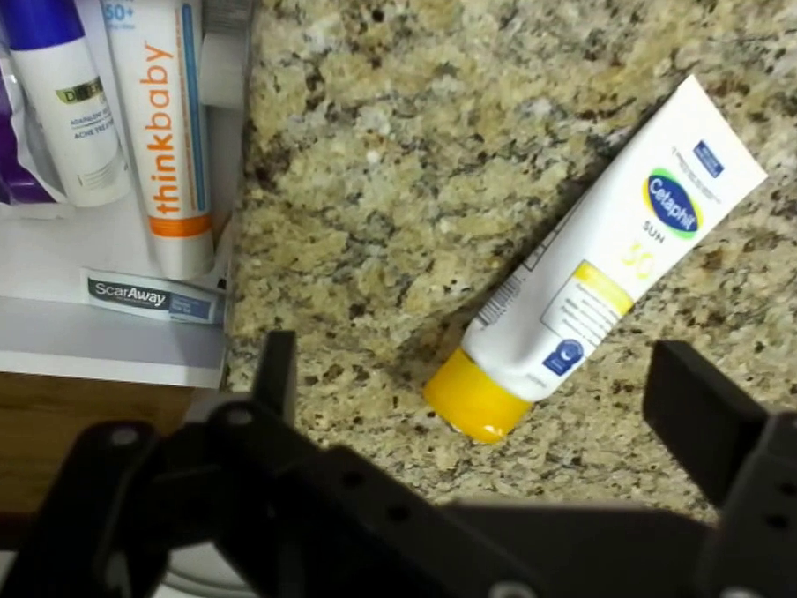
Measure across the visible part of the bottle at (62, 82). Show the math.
True size ~ 3.4 cm
Opposite edges: (28, 95), (96, 71)
Size in the image = sqrt((96 - 28)**2 + (95 - 71)**2) = 72 px
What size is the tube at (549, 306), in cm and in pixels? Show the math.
True size ~ 16.3 cm
Opposite edges: (442, 415), (728, 125)
Size in the image = sqrt((728 - 442)**2 + (415 - 125)**2) = 407 px
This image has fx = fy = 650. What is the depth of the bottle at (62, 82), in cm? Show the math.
Distance = focal length * true size / size in the image = 650 * 3.4 / 72 = 30.7 cm
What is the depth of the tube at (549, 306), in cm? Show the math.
Distance = focal length * true size / size in the image = 650 * 16.3 / 407 = 26.0 cm
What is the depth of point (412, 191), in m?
0.264
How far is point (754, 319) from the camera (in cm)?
31.5
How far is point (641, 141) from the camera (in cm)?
25.0
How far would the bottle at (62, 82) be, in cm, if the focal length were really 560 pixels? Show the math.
Distance = focal length * true size / size in the image = 560 * 3.4 / 72 = 26.4 cm
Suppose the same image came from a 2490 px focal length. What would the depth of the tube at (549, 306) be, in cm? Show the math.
Distance = focal length * true size / size in the image = 2490 * 16.3 / 407 = 99.7 cm
